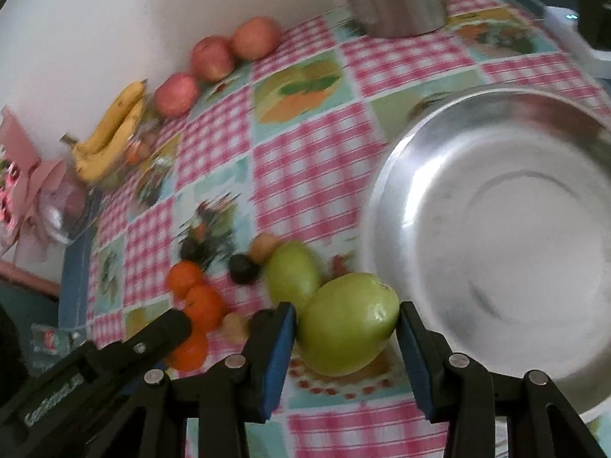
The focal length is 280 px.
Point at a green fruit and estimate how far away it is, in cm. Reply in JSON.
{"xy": [348, 322], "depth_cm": 10.3}
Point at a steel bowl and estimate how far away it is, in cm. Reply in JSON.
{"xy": [511, 214], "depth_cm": 16.5}
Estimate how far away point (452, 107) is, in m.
0.168
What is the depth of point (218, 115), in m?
0.309
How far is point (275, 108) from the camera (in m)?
0.270
